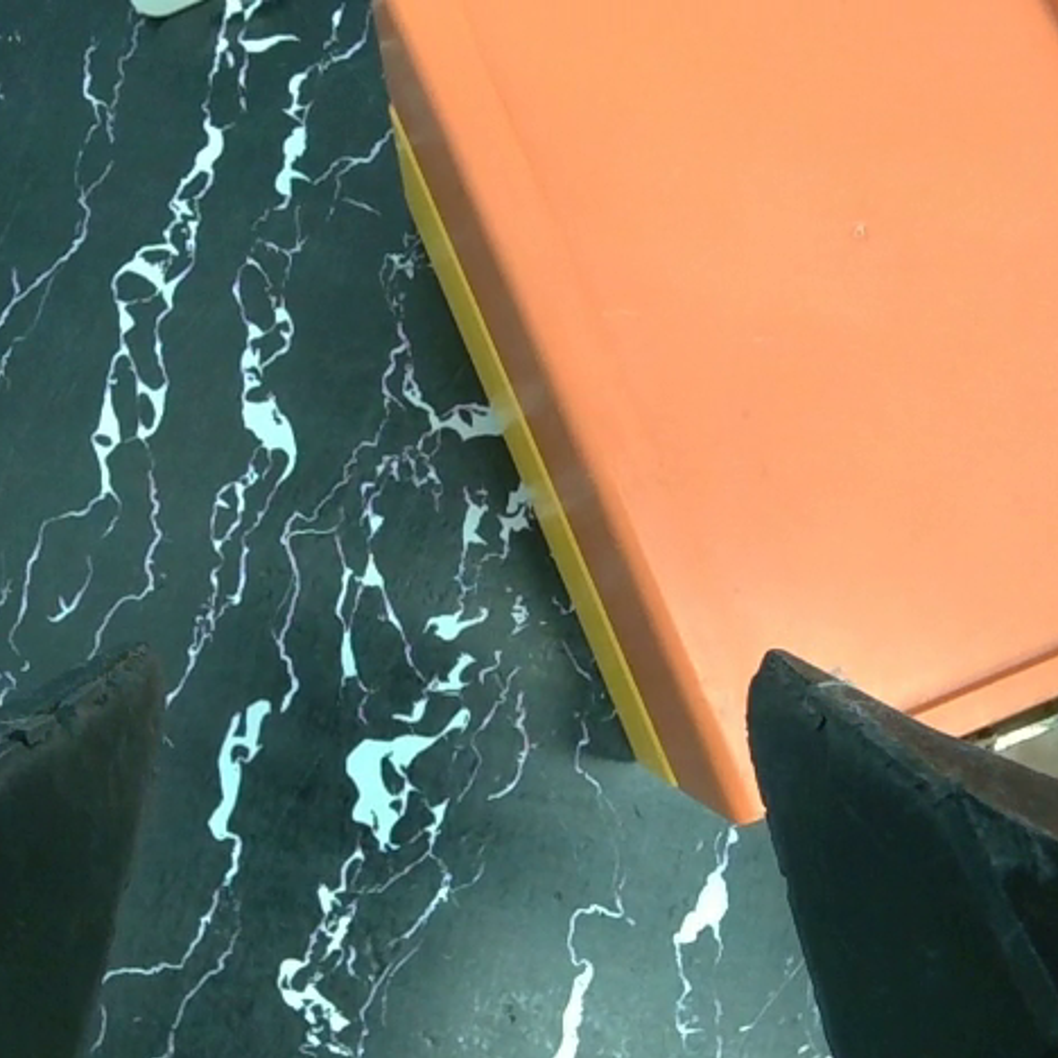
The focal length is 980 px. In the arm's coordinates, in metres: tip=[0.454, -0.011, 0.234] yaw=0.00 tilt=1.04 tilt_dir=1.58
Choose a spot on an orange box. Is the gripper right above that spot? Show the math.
Orange box: pixel (928, 435)
Spot straight below the gripper: (468, 692)
Error right in the picture ≈ 0.105 m
Error up in the picture ≈ 0.055 m
Picture right, in the arm's axes = (cos(yaw), sin(yaw)) = (cos(0.00), sin(0.00)) = (1.000, 0.000)
Picture up, in the arm's axes = (-sin(yaw), cos(yaw)) = (0.000, 1.000)
Move = error right · picture right + error up · picture up = 0.105 · (1.000, 0.000) + 0.055 · (0.000, 1.000) = (0.105, 0.055) m
Target = tip + move = (0.454, -0.011) + (0.105, 0.055) = (0.559, 0.044) m
Length of the move = √(0.105² + 0.055²) = 0.119 m
Lined up (within 0.02 m)? 0.119 ≥ 0.02, so no
